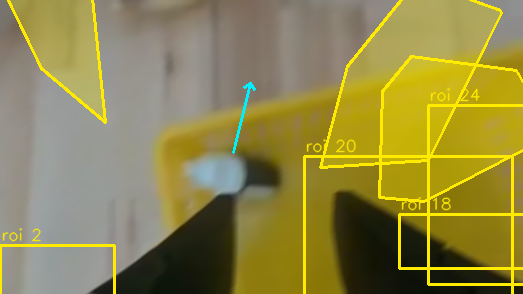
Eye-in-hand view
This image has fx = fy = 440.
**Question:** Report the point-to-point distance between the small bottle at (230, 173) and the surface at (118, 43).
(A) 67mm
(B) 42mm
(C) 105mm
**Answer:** (C)

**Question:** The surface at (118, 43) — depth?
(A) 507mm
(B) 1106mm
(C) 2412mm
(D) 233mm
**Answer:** (D)

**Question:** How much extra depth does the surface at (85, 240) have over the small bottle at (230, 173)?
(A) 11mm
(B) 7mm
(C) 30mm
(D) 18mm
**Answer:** (C)

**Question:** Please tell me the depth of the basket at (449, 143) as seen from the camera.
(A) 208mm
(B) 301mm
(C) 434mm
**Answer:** (A)

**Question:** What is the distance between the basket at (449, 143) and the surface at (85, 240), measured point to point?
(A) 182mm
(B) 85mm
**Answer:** (A)

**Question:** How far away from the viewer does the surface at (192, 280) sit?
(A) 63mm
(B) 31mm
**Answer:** (A)

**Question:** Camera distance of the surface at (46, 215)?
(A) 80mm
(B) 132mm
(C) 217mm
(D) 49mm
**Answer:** (C)

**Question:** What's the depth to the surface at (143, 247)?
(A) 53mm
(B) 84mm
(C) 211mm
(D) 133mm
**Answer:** (C)

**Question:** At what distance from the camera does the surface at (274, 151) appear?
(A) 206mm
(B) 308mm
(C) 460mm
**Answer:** (A)

